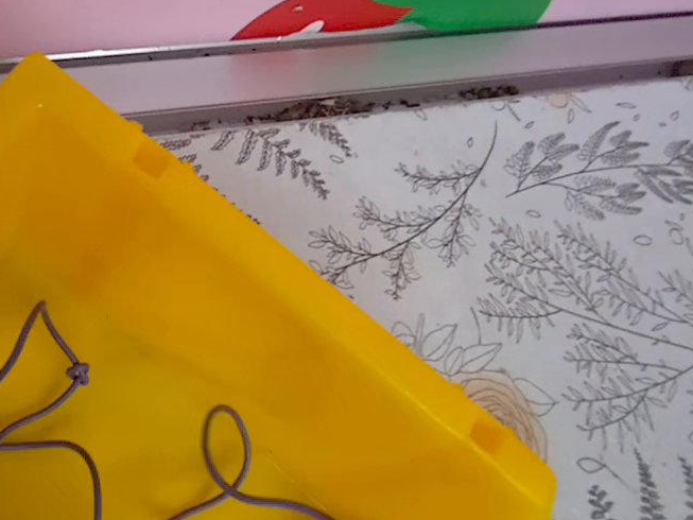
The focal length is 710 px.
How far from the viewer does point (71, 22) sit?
23.3 cm

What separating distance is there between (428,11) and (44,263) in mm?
200

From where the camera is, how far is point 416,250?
0.900 feet

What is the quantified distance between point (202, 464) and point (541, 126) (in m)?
0.192

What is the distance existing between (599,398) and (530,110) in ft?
0.346

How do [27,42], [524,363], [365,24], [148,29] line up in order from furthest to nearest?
[365,24], [524,363], [148,29], [27,42]

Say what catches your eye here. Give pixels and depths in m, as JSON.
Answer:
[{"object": "yellow bin", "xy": [419, 434], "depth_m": 0.167}, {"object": "metal rail", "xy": [553, 48], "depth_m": 0.360}]

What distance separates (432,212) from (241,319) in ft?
0.429

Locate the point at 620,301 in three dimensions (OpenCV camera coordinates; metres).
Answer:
(0.093, 0.014, 0.311)

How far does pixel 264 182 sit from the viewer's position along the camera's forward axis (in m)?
0.253

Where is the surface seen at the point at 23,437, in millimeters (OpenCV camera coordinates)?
(-89, 48, 185)

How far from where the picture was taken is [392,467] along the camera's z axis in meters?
0.184

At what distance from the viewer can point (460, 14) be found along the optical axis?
1.091 ft

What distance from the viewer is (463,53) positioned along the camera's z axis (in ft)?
1.096

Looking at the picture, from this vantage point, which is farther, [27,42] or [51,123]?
[27,42]

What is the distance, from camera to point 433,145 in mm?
293

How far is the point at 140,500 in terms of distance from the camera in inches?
7.77

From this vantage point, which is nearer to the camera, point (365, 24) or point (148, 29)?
point (148, 29)
